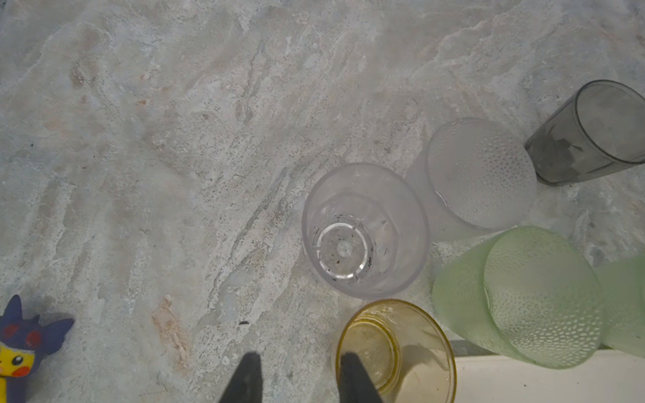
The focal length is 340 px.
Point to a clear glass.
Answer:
(365, 227)

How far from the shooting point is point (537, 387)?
0.296 m

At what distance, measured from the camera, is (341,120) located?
0.347 m

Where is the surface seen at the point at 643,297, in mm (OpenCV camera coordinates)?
(216, 59, 245)

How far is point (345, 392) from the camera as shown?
82 mm

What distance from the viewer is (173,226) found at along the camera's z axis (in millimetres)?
296

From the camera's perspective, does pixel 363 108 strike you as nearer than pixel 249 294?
No

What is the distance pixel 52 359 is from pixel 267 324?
6.48 inches

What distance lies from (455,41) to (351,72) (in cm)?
13.5

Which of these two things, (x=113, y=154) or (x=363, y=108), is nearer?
(x=113, y=154)

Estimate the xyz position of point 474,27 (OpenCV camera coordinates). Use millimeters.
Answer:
(182, -196, 403)

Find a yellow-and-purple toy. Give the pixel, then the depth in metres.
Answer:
(6, 364), 0.225 metres

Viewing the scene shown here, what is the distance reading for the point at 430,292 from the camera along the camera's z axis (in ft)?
1.020

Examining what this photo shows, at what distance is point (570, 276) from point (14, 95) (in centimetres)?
48.4

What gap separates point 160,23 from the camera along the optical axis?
0.351 meters

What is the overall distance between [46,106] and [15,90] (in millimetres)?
36

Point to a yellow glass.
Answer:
(403, 369)

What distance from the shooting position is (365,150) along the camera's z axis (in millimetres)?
342

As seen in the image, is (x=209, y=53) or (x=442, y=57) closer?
(x=209, y=53)

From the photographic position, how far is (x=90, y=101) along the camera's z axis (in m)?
0.317
